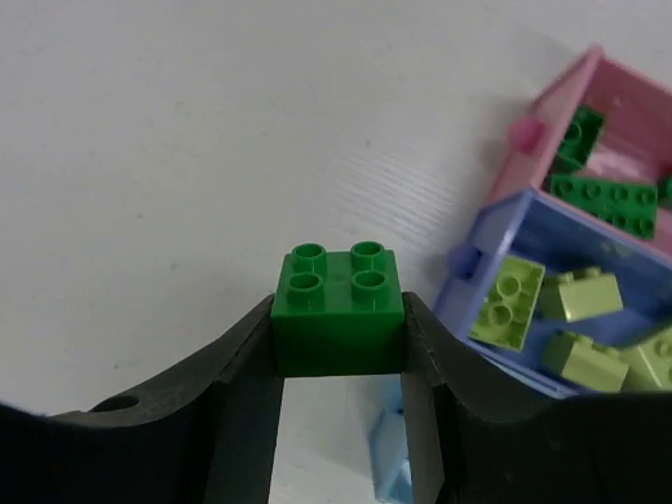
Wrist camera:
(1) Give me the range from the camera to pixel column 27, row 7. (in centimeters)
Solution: 30.7 centimetres.
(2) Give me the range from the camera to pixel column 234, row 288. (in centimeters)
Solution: 29.8 centimetres.
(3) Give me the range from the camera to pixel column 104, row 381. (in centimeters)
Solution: 29.5 centimetres.
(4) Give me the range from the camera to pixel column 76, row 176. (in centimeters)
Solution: 30.1 centimetres.
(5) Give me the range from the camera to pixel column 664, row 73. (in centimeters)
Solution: 30.5 centimetres.
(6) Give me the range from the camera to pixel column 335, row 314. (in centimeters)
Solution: 11.7 centimetres.
